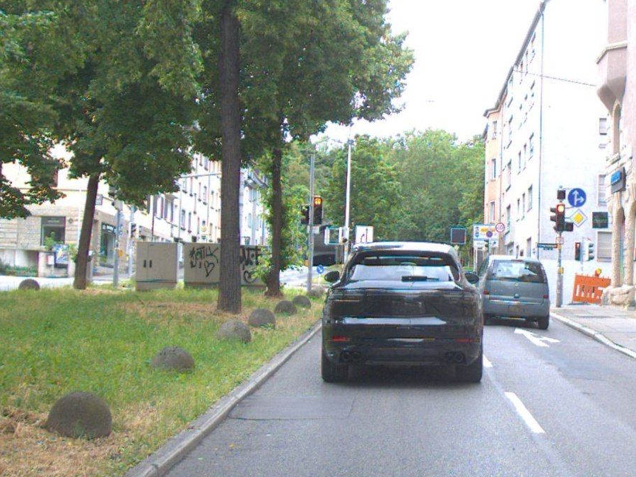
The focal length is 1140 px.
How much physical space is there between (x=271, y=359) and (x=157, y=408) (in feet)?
17.6

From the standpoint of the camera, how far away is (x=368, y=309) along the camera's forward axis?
1308 centimetres

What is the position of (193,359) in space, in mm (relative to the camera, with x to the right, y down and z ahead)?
(-1355, 1267, 12794)

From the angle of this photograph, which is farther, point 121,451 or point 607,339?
point 607,339

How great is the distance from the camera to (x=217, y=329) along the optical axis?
18143mm

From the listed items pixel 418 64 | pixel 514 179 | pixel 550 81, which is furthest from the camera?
pixel 514 179

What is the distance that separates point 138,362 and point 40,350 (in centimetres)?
118

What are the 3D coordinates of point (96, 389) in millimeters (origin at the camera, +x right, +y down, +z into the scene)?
(-2001, 1315, 10675)

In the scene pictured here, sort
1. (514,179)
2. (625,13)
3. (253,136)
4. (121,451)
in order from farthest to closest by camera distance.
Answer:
(514,179), (625,13), (253,136), (121,451)

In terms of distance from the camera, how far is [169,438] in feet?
30.1

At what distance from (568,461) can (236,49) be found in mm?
15087

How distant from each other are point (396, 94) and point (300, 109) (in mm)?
2881

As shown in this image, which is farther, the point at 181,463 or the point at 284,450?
the point at 284,450

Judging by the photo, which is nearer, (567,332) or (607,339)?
(607,339)

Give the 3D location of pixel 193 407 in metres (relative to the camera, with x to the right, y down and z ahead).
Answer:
(-1.06, 1.38, 9.95)

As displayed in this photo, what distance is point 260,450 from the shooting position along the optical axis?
9.21 m

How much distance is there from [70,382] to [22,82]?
1414 cm

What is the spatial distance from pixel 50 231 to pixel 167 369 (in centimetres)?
6518

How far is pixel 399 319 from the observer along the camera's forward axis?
42.9 feet

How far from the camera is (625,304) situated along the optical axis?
33678 millimetres

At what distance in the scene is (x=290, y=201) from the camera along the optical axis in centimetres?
3025

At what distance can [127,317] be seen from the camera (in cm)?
1916

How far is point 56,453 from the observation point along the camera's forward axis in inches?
319
